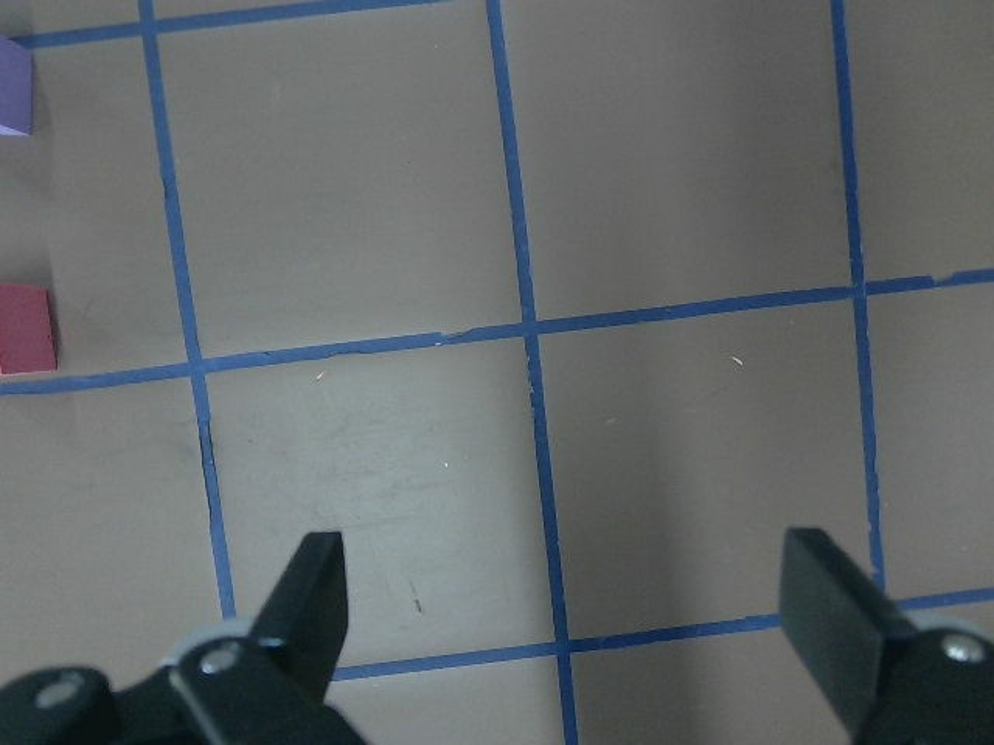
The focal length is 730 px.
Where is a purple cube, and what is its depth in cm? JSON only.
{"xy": [16, 58], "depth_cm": 48.7}
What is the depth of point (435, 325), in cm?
52.0
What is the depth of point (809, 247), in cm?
52.2
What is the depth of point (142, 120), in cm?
50.5
